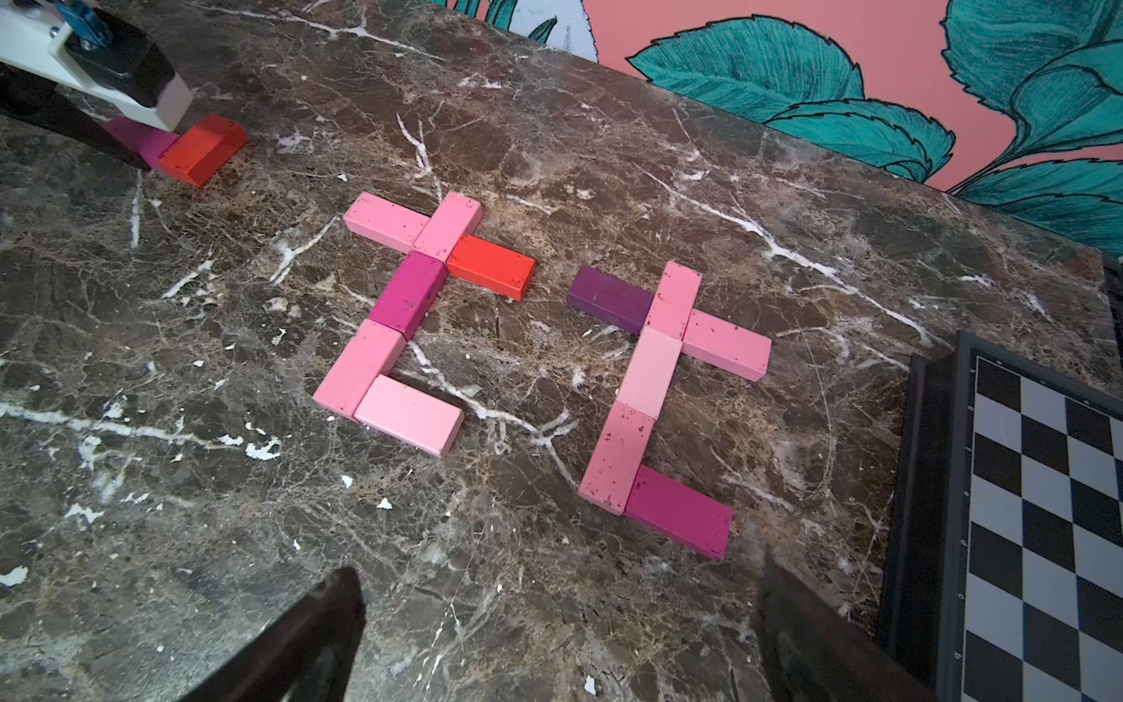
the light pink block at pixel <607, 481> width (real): 2.9 cm
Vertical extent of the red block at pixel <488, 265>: 1.5 cm
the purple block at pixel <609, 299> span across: 3.2 cm
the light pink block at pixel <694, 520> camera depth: 23.4 cm
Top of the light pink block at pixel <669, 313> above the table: 1.5 cm
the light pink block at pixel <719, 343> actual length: 6.0 cm
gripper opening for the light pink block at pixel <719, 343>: 3.2 cm
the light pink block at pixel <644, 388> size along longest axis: 5.6 cm
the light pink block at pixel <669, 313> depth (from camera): 28.9 cm
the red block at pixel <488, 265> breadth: 3.3 cm
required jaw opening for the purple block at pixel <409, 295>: 3.2 cm
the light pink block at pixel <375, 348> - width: 2.8 cm
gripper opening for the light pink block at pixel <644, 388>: 3.0 cm
